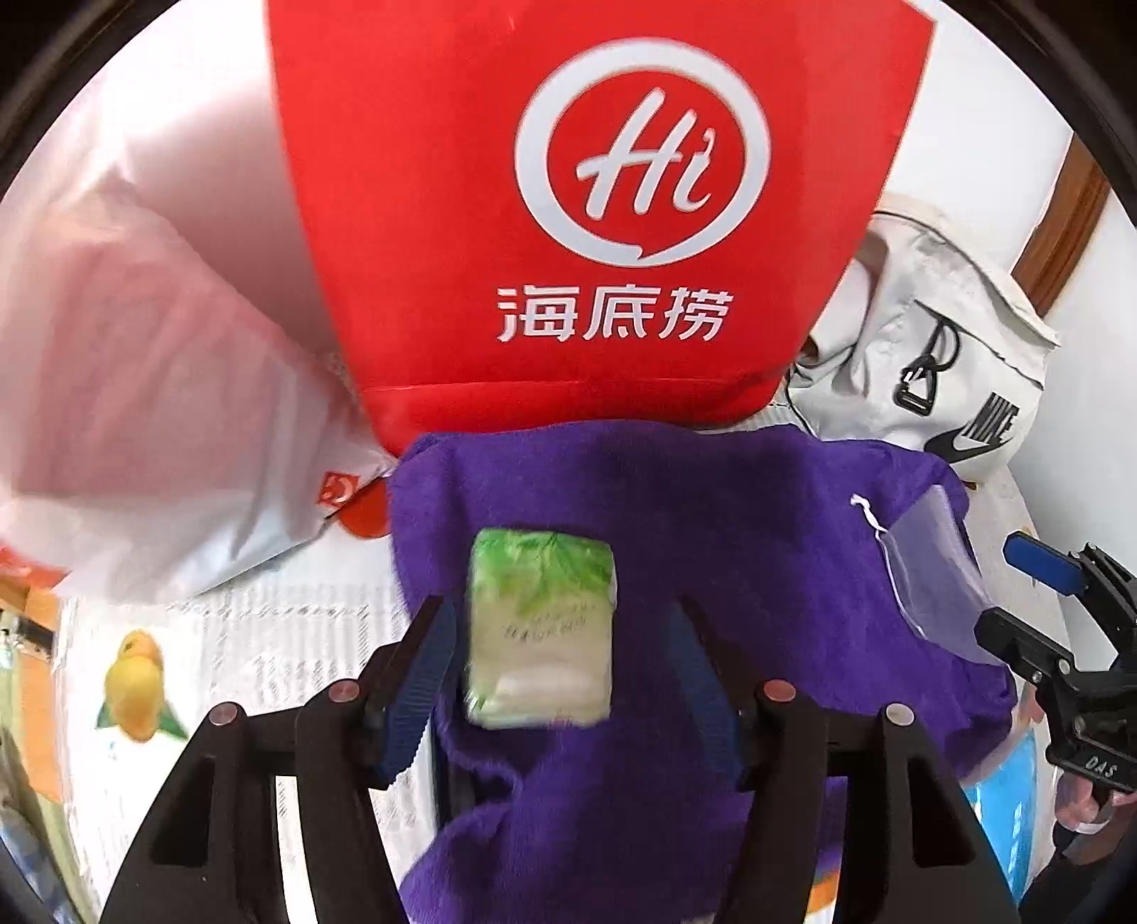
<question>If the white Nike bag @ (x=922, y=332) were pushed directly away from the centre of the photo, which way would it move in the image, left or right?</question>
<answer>right</answer>
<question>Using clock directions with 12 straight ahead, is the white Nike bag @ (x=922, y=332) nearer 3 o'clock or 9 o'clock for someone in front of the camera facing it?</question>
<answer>9 o'clock</answer>
